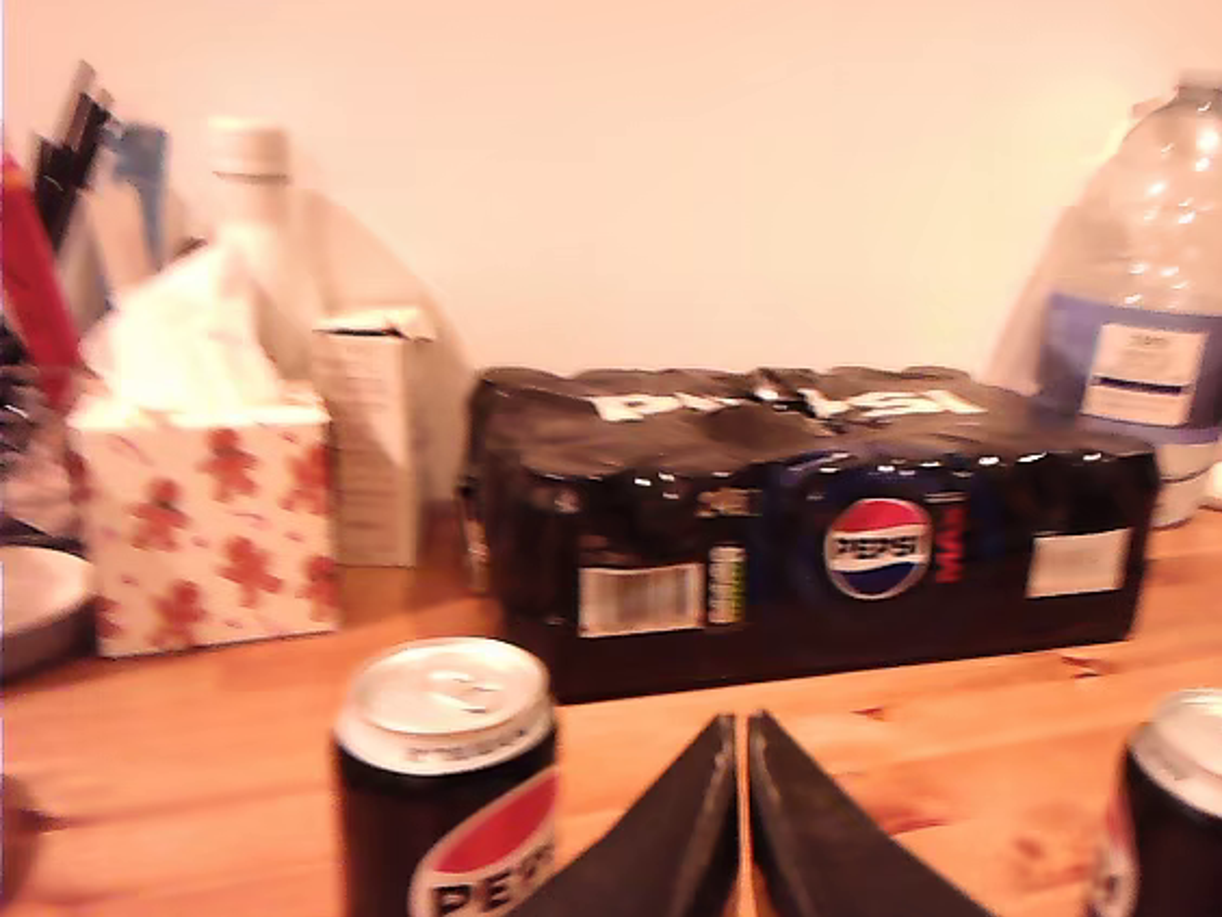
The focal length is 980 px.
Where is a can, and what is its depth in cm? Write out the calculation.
Location: (445, 733)
Endpoints: (339, 785), (555, 785)
Size in the image = 555 - 339 = 216 px
Physical size: about 6.0 cm
Depth = focal length * physical size / size in the image = 980 * 6.0 / 216 = 27.2 cm
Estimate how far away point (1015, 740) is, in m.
0.492
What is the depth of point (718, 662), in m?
0.515
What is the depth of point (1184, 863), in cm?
27.7
